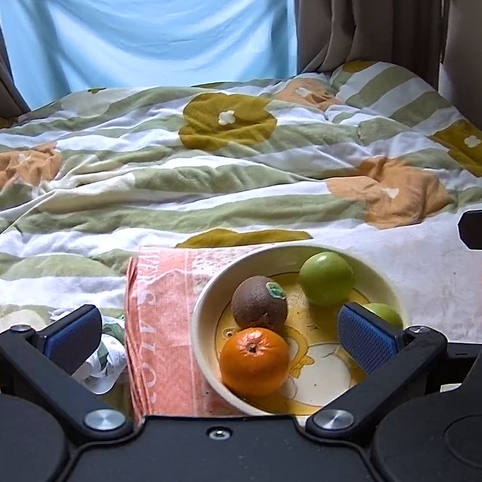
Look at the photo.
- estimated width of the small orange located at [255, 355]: 54 millimetres
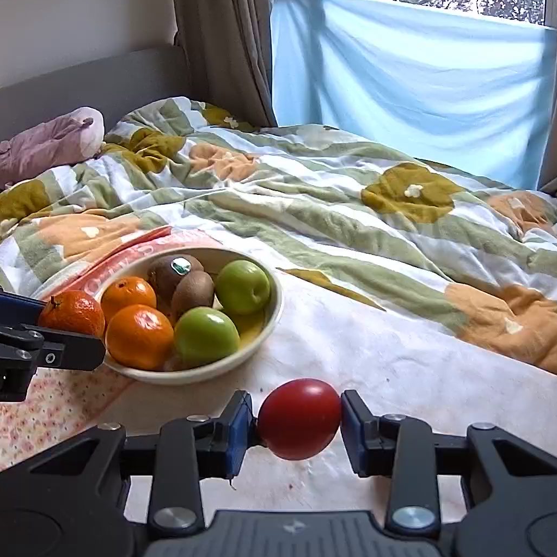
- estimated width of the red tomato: 29 millimetres
